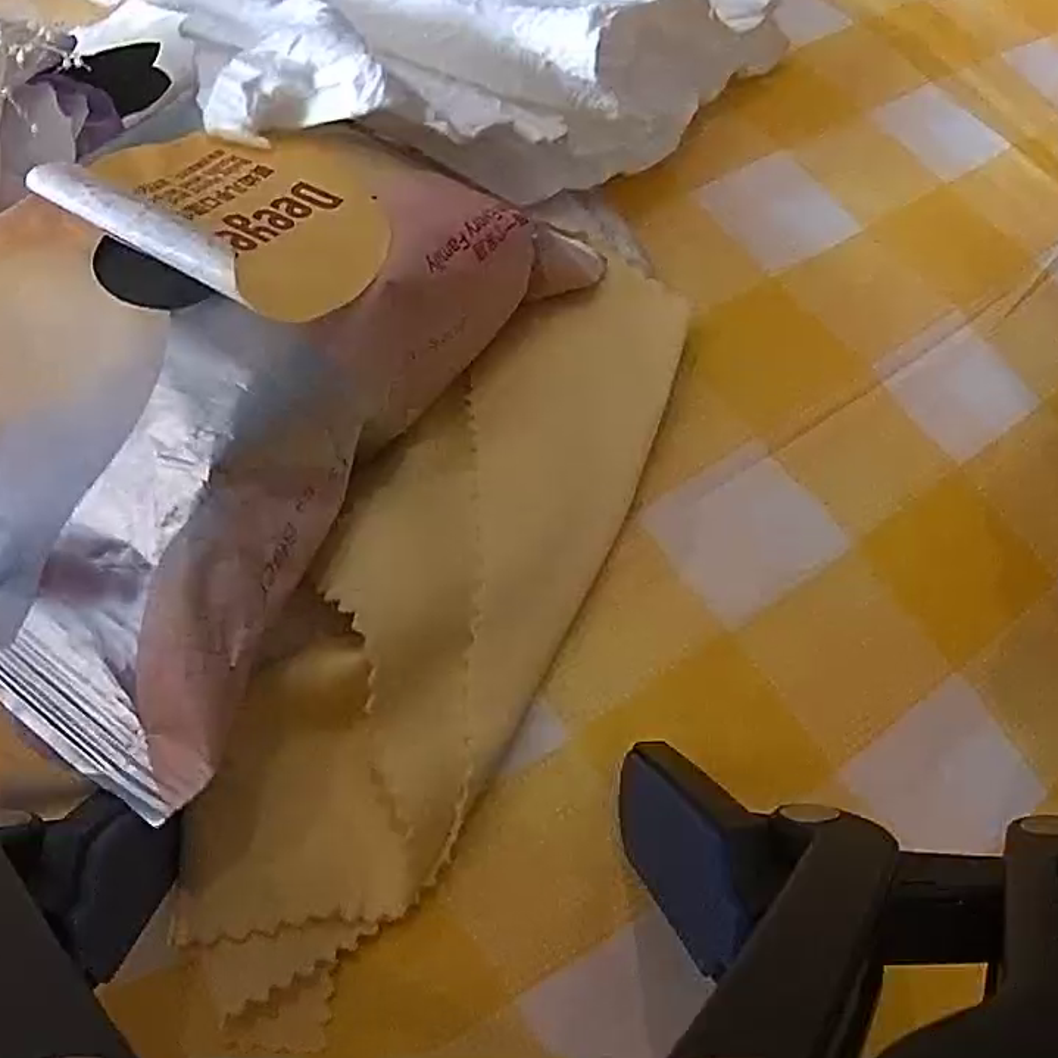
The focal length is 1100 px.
1. For someone standing behind the camera and looking the same way, is the yellow checked cloth at (870, 589) to their left or right?
right
2. Suppose the image is cut in two down the middle and only the right piece is saved. Is the part of the yellow checked cloth at (870, 589) in the saved piece?
yes
